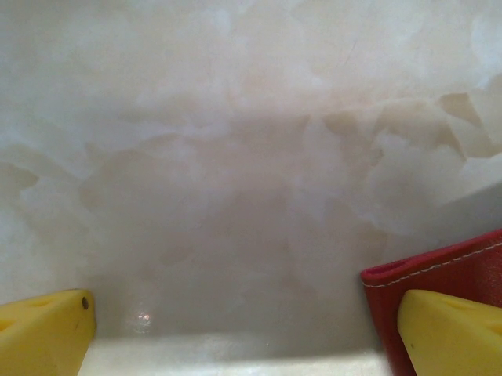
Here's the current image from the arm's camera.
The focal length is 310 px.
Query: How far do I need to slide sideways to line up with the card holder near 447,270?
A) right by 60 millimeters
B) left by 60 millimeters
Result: A
